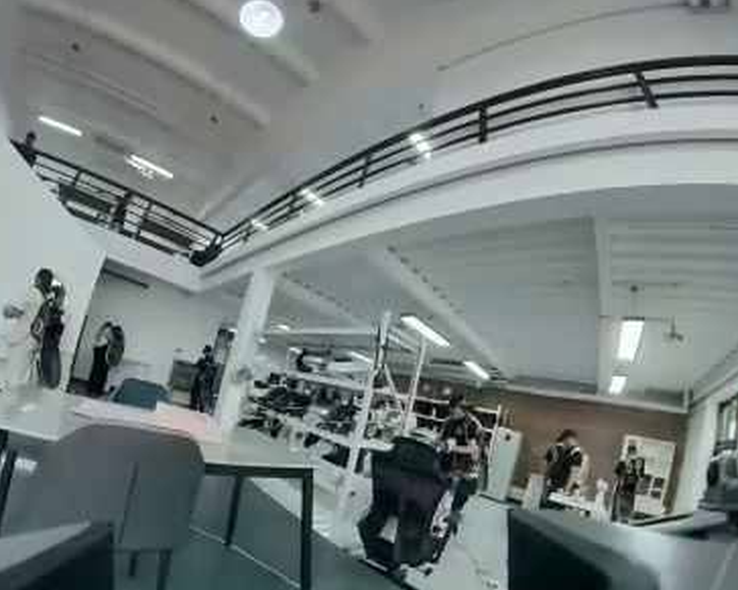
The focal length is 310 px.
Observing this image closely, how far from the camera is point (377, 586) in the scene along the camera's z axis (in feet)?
4.016

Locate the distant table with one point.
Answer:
(249, 450)

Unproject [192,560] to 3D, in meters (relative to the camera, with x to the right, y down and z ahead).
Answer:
(-0.841, 1.272, 0.968)

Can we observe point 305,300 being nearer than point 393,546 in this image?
No

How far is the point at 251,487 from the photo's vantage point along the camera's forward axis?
2313 millimetres

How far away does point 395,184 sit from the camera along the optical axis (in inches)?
100.29

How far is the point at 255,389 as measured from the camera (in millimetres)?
3119

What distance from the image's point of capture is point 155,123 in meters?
5.947

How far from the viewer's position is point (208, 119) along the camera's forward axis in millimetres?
5952

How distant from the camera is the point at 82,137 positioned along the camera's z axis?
219.79 inches

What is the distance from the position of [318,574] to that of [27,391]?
1.670 m

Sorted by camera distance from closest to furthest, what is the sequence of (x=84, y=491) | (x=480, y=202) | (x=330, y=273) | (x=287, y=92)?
(x=84, y=491) < (x=480, y=202) < (x=330, y=273) < (x=287, y=92)

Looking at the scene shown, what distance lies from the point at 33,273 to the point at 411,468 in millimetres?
4353

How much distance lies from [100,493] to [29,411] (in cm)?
36.4

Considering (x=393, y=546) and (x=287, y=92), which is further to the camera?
(x=287, y=92)

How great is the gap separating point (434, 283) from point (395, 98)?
11.646 feet

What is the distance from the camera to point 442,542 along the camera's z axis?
1.556m

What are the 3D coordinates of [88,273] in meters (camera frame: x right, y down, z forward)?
(-3.338, -0.465, 2.883)
